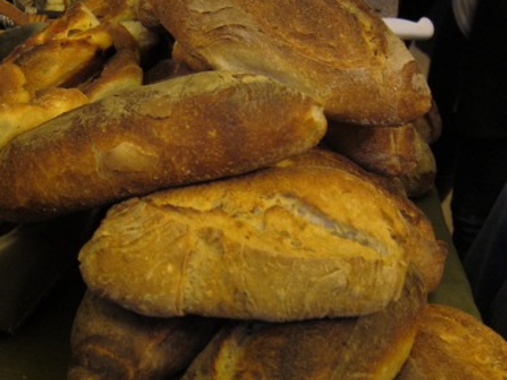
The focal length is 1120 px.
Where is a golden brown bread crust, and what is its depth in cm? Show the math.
Position in the image: (262, 244)
Opposite edges: (79, 257), (431, 234)
Size in the image = sqrt((431 - 79)**2 + (257 - 234)**2) = 353 px
Physical size ~ 33.0 cm
Distance = focal length * physical size / size in the image = 1120 * 33.0 / 353 = 104.7 cm
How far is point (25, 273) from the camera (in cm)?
121.3
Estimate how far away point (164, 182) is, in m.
1.090
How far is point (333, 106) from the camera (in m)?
1.137
